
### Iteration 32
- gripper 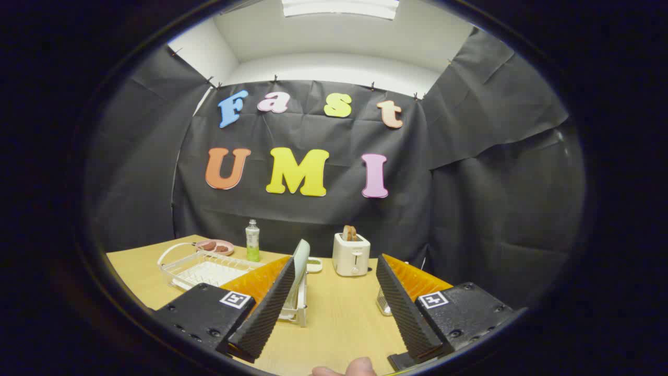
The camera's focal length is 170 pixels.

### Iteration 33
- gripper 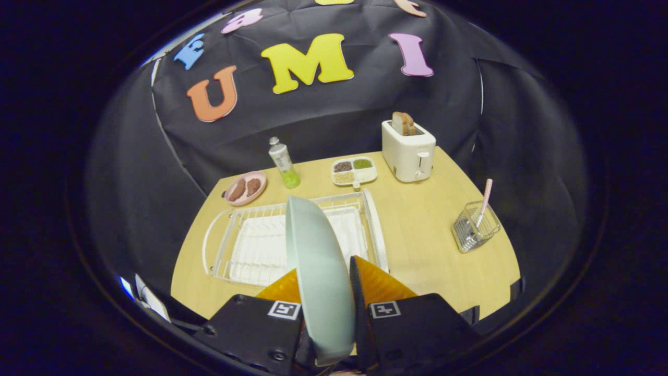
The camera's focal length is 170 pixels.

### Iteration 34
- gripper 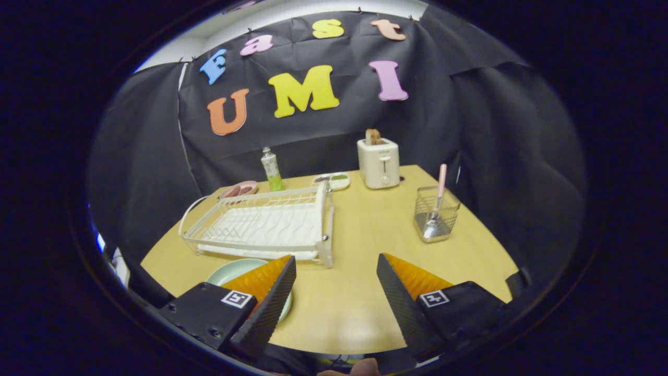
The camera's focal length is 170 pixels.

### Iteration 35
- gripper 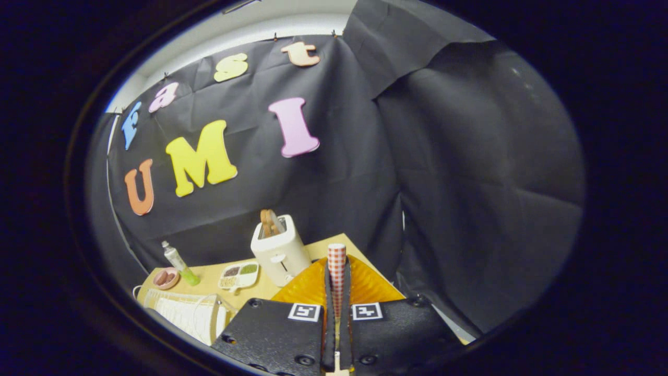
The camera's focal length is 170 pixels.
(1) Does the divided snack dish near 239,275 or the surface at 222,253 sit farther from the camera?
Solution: surface at 222,253
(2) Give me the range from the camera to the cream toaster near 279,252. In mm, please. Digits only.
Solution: 343
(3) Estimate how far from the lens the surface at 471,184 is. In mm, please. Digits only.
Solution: 387
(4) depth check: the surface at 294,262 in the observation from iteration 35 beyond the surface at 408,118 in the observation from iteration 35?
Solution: No
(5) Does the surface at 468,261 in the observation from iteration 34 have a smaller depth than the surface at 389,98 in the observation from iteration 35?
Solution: Yes
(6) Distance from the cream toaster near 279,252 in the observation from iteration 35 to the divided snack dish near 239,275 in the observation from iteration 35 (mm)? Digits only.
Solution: 310
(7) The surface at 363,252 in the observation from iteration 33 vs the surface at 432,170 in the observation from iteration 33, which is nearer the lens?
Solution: surface at 363,252 in the observation from iteration 33
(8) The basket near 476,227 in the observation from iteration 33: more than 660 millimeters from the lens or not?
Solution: No
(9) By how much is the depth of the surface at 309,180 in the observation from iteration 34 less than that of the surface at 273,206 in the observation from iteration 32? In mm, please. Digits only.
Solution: 118
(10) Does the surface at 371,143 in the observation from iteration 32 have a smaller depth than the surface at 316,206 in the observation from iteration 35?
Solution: No
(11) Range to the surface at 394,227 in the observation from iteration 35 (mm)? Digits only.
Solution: 864
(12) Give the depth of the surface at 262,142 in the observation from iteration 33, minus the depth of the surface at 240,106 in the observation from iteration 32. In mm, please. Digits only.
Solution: -169
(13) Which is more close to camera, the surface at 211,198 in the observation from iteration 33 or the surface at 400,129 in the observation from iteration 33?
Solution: surface at 400,129 in the observation from iteration 33
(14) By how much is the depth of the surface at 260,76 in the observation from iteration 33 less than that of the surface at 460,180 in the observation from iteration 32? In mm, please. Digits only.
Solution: 238
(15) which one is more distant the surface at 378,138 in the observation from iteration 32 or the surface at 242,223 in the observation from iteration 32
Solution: surface at 378,138 in the observation from iteration 32
